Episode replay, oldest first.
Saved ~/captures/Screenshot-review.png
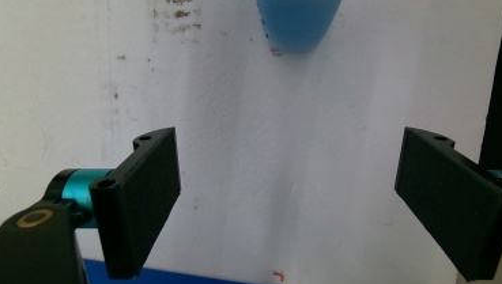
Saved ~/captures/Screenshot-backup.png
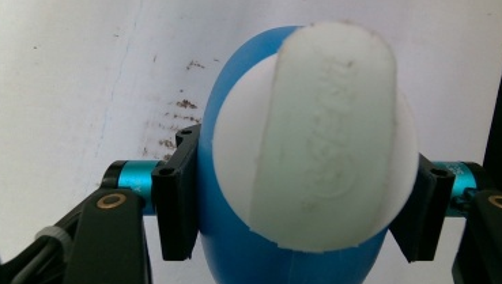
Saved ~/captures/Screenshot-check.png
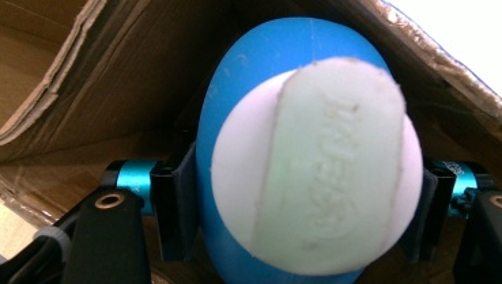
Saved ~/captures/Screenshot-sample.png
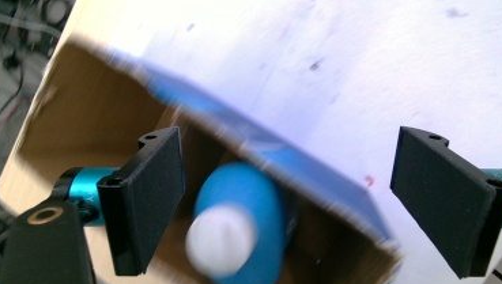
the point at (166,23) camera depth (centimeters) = 36
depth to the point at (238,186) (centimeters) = 17
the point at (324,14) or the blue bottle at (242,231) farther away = point at (324,14)
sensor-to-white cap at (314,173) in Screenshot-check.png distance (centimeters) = 6
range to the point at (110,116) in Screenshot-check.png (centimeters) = 13
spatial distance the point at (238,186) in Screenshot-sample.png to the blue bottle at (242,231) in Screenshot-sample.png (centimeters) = 3
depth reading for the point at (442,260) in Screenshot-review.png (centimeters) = 23
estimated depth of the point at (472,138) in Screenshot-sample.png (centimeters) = 28
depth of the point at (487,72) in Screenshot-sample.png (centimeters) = 28
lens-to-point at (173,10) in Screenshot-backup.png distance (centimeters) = 26
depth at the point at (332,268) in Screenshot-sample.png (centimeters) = 27
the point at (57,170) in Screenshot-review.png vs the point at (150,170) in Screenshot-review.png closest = point at (150,170) in Screenshot-review.png
